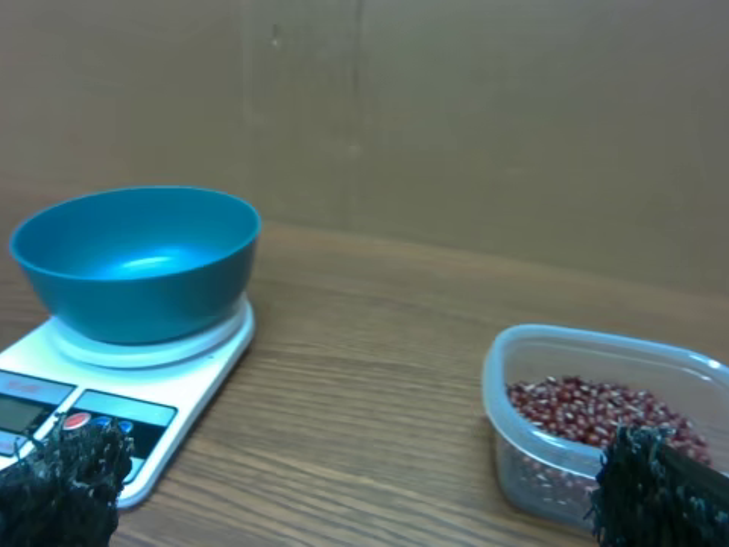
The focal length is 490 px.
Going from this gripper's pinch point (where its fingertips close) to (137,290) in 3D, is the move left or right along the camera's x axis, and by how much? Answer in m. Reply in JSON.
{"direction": "left", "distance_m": 0.139}

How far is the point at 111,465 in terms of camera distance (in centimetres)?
9.0

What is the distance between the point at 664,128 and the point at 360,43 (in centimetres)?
33.5

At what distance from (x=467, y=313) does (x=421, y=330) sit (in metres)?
0.06

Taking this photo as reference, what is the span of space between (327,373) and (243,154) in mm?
358

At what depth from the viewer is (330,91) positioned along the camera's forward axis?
0.57m

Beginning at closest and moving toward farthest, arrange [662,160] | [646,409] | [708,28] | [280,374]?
1. [646,409]
2. [280,374]
3. [708,28]
4. [662,160]

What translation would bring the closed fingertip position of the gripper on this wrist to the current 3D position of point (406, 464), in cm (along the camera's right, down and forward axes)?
(2.6, 8.8, 22.1)

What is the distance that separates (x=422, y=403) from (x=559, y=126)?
1.140ft

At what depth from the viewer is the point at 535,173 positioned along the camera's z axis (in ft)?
1.83

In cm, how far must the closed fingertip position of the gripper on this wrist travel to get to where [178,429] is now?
24.5

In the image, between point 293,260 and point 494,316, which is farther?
point 293,260

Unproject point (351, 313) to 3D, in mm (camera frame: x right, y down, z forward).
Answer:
(-12, 38, 470)

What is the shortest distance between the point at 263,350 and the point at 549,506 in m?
0.24

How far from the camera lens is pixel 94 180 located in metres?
0.70

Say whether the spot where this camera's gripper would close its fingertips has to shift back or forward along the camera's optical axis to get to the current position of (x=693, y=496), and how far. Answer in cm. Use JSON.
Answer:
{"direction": "back", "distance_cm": 2.4}

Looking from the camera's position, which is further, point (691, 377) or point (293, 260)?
point (293, 260)

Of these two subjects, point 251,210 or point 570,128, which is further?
point 570,128

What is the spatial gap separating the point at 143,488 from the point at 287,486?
80mm

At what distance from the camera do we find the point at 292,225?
65.1cm

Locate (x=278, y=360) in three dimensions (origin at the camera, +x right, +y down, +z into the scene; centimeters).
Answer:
(-6.9, 7.1, 40.1)

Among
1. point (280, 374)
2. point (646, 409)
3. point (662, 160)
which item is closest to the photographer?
point (646, 409)

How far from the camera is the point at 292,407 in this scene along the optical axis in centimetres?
35.4

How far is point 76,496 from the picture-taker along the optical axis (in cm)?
7.9

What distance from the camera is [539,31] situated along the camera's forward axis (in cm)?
49.8

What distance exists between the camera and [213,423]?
1.101 feet

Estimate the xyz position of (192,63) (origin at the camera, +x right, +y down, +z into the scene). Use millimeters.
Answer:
(-210, -256, 598)
